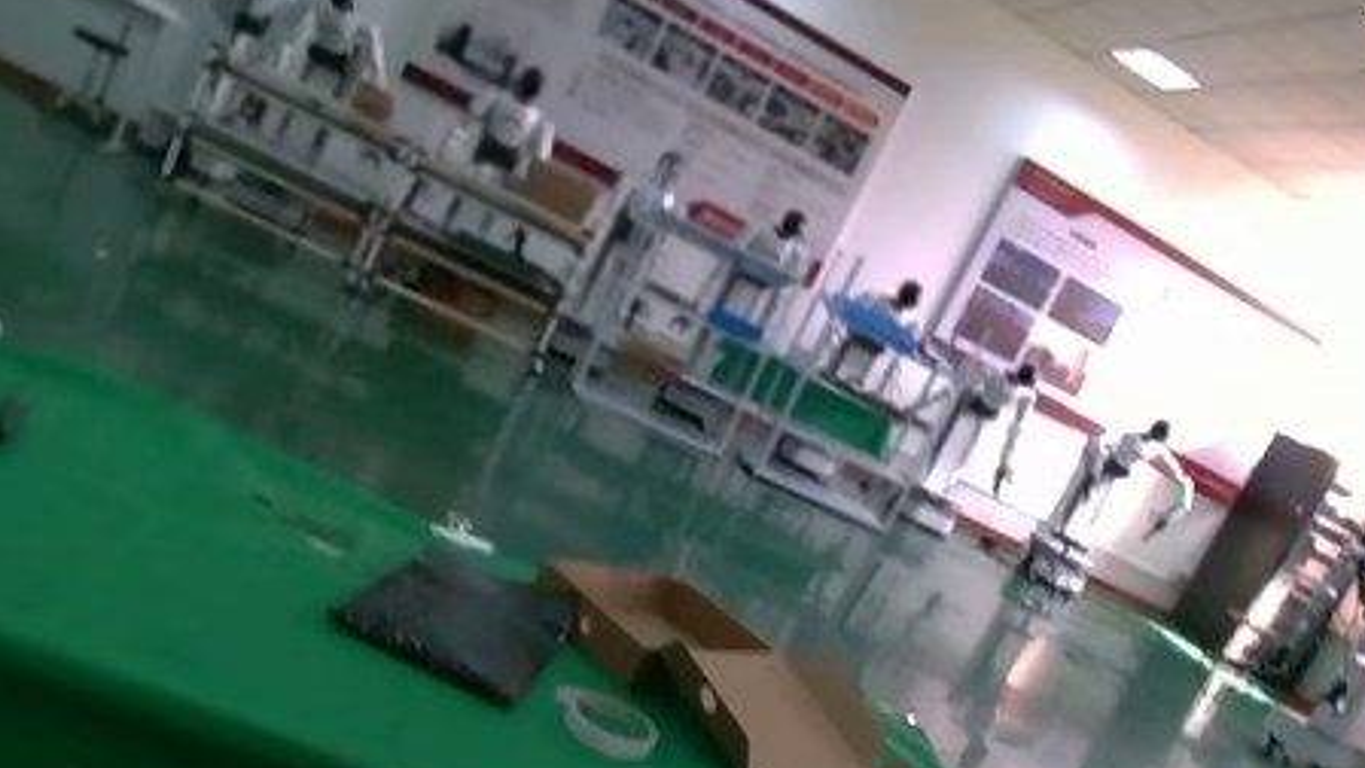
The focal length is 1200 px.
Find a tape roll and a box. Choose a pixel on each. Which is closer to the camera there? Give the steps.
Tape roll: pixel (610, 726), depth ≈ 107.2 cm
Box: pixel (793, 726), depth ≈ 123.9 cm
Compare the depths: 107.2 < 123.9
Closer to the camera: tape roll
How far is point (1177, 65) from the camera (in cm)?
749.1
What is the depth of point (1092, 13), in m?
7.354
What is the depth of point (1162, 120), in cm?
825.5
